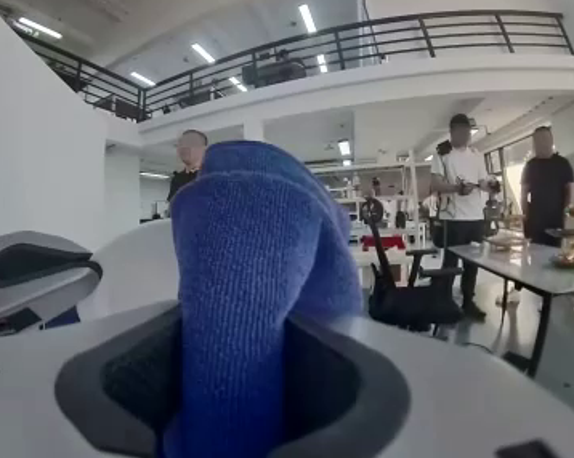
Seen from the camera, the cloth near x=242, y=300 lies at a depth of 0.10 m.
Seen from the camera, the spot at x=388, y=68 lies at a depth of 2.56 m.
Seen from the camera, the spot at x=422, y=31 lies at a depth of 2.57 m.
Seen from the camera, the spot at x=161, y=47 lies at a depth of 4.60 m.
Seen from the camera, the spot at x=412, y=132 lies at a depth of 4.16 m.
